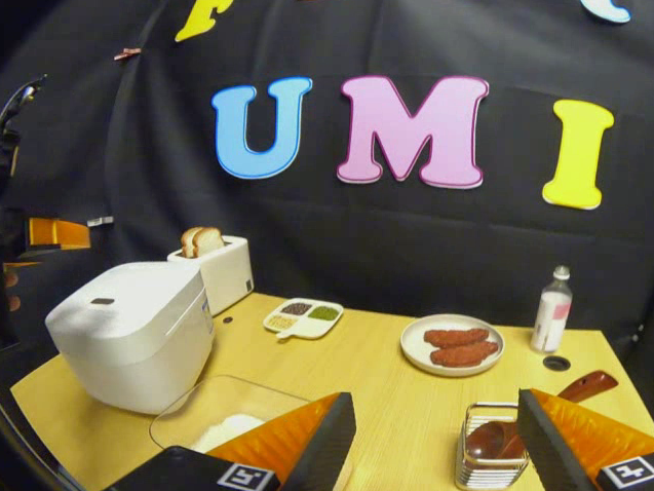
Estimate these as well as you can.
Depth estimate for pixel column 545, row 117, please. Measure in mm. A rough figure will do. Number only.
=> 632
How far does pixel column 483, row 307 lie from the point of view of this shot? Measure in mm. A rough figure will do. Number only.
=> 796
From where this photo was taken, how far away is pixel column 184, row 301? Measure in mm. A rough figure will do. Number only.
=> 522
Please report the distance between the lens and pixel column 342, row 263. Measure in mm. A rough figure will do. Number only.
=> 892
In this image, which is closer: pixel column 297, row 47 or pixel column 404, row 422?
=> pixel column 404, row 422
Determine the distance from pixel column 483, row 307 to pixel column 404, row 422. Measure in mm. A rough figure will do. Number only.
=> 515
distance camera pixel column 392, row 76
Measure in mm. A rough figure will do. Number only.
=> 727
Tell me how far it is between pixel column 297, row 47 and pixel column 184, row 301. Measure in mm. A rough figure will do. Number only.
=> 770
